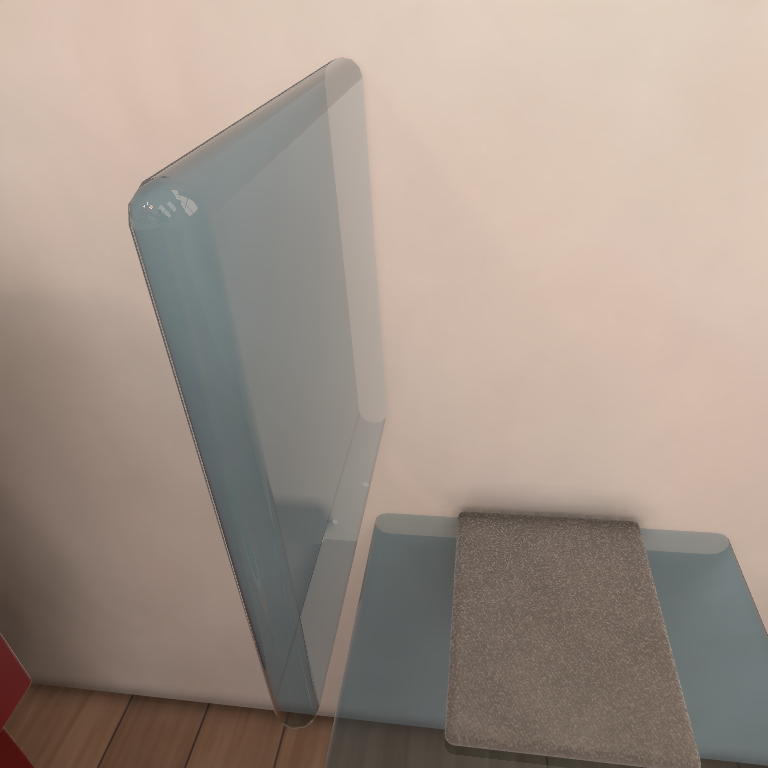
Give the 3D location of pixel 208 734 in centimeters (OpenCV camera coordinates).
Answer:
(-28.8, 57.4, 101.8)

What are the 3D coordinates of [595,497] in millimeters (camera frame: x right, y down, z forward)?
(232, 124, 681)

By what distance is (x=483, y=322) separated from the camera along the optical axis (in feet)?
1.905

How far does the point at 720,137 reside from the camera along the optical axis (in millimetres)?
466

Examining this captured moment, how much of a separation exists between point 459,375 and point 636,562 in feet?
0.879

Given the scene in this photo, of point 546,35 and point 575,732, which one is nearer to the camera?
point 546,35

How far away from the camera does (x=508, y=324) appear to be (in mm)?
578

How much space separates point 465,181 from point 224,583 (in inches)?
25.08

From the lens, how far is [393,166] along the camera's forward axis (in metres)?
0.512

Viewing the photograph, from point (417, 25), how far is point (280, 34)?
104mm

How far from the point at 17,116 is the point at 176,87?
0.495 feet

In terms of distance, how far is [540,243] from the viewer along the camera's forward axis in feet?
1.742

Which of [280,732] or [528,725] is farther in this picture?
[280,732]

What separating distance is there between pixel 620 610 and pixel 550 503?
136 millimetres

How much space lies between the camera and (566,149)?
486mm

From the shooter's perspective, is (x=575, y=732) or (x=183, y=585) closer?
(x=575, y=732)

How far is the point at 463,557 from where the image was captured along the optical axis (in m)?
0.660

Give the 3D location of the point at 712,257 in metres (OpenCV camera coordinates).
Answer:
(0.273, -0.105, 0.517)

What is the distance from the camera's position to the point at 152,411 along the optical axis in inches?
27.67

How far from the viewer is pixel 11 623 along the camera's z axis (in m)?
1.006

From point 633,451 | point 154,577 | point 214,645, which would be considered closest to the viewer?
point 633,451

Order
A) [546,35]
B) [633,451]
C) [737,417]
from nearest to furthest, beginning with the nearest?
1. [546,35]
2. [737,417]
3. [633,451]
